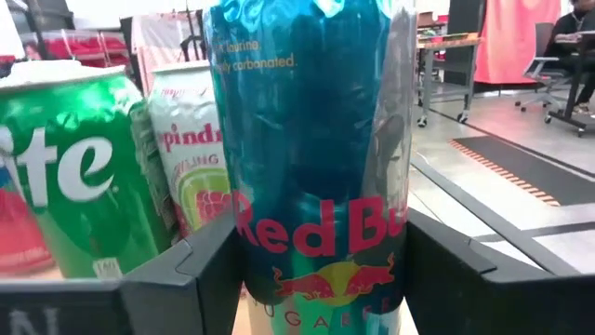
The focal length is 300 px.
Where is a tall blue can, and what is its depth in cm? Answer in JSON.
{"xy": [311, 159], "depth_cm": 6.5}
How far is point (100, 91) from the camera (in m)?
0.130
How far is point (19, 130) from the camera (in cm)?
11.9
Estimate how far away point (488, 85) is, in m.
4.462
